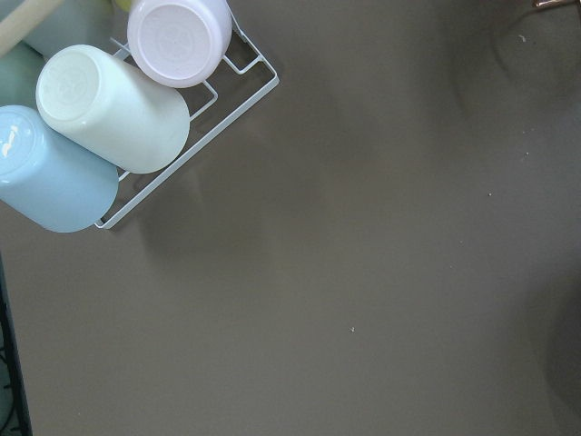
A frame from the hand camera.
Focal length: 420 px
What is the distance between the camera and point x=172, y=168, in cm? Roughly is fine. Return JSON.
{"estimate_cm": 41}

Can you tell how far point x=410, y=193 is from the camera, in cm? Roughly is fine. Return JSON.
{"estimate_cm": 39}

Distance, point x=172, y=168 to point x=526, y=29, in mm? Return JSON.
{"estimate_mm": 354}

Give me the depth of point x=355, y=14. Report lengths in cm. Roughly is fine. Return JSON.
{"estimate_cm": 41}

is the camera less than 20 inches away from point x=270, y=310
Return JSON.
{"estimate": true}

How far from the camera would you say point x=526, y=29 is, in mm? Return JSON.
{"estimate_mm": 384}

